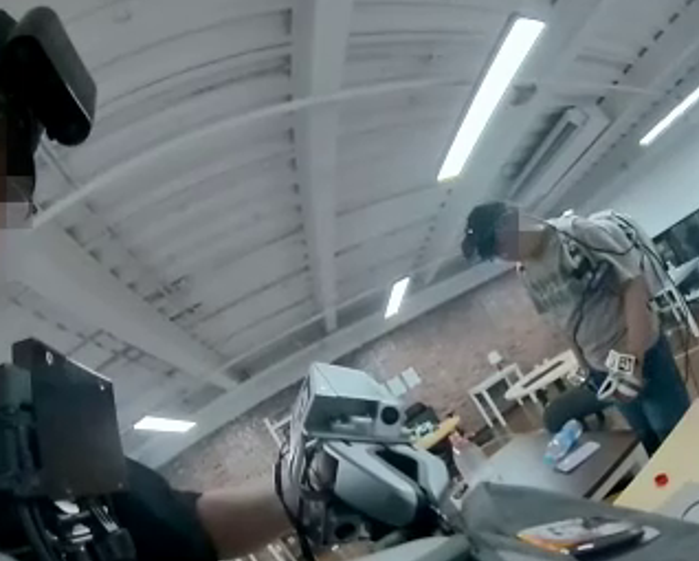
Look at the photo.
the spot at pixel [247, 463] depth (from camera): 3.60 meters
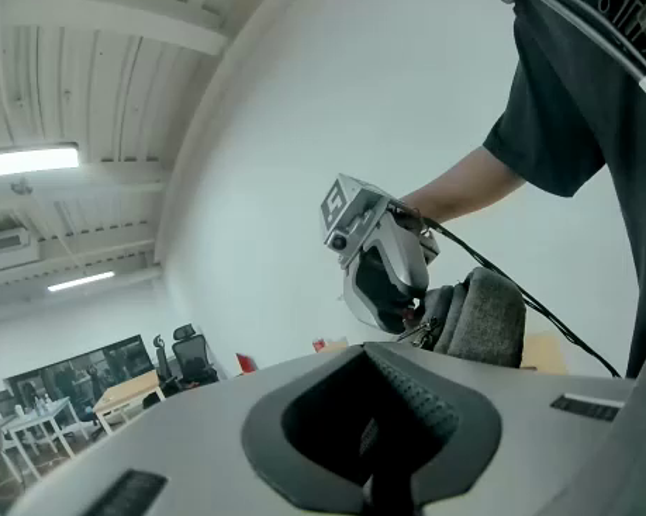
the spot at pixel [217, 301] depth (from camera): 1.98 meters
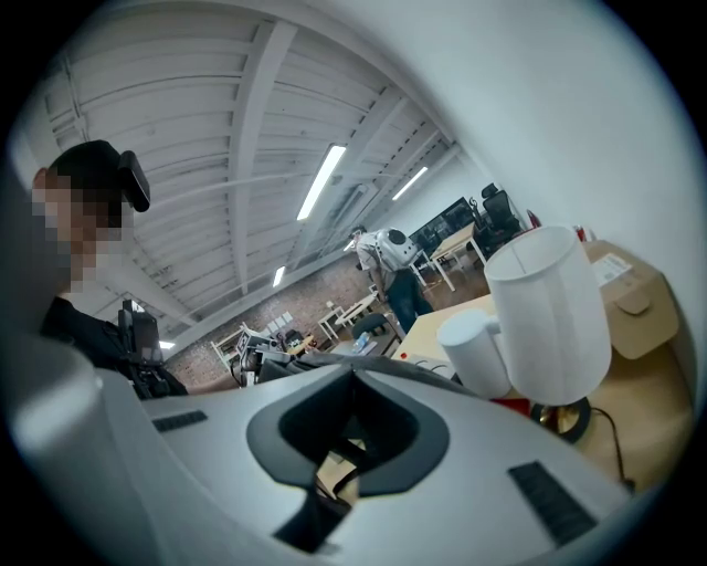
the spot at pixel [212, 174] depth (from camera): 1.24 meters
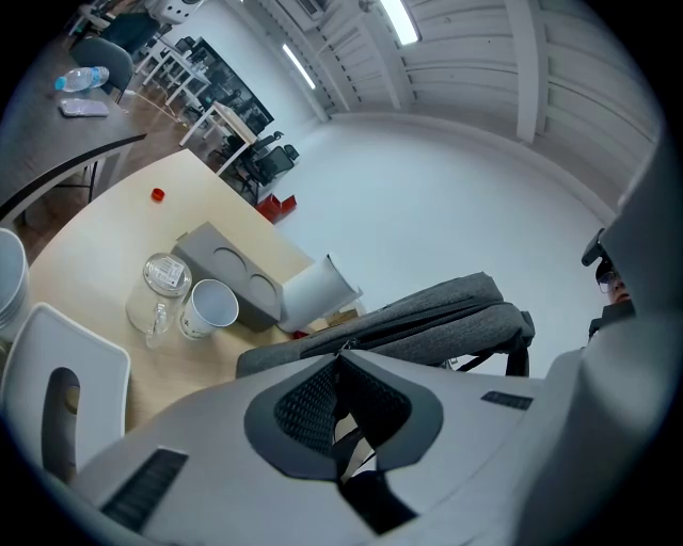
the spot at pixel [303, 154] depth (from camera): 2.55 meters
